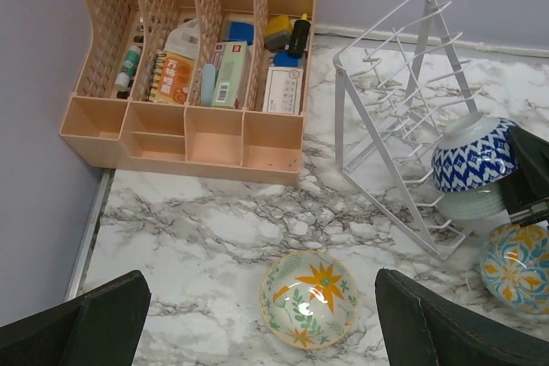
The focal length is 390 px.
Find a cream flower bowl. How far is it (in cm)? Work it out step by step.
Pixel: (308, 299)
Edge pixels: (299, 250), (318, 349)
Span in pixels = sqrt((318 - 299)**2 + (349 - 250)**2) = 101 px
True span ~ 12.4 cm
Depth = focal length * true span / span in pixels = 390 * 12.4 / 101 = 47.9 cm
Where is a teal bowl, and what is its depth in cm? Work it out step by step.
Pixel: (472, 201)
Edge pixels: (439, 210), (501, 198)
Span in pixels = sqrt((501 - 439)**2 + (210 - 198)**2) = 63 px
True span ~ 7.4 cm
Depth = focal length * true span / span in pixels = 390 * 7.4 / 63 = 45.8 cm
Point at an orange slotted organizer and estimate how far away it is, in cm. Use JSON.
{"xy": [187, 134], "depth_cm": 54.9}
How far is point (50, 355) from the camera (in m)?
0.09
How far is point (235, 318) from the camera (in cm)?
52.7
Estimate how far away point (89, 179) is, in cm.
60.3
